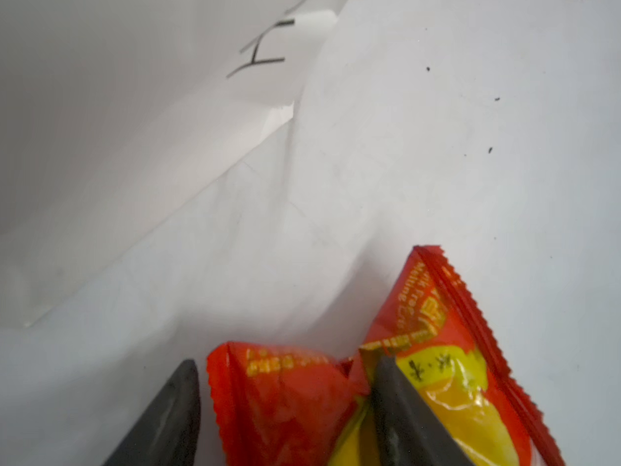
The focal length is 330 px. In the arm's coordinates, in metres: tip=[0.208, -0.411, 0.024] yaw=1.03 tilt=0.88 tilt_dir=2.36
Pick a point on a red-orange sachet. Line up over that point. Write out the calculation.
Red-orange sachet: at (280, 414)
Spot straight below the gripper: (288, 379)
Offset right in the image ≈ -0.006 m
Offset up in the image ≈ -0.006 m
Image right, in the arm's axes = (cos(yaw), sin(yaw)) = (cos(1.03), sin(1.03)) = (0.515, 0.857)
Image up, in the arm's axes = (-sin(yaw), cos(yaw)) = (-0.857, 0.515)
Move = offset right * image right + offset up * image up = -0.006 * (0.515, 0.857) + (-0.006) * (-0.857, 0.515) = (0.002, -0.008) m
New position = tip + move = (0.208, -0.411) + (0.002, -0.008) = (0.210, -0.419) m
Distance to move = sqrt(0.002^2 + (-0.008)^2) = 0.008 m
Lined up before moving (within 0.02 m)? 0.008 < 0.02, so yes
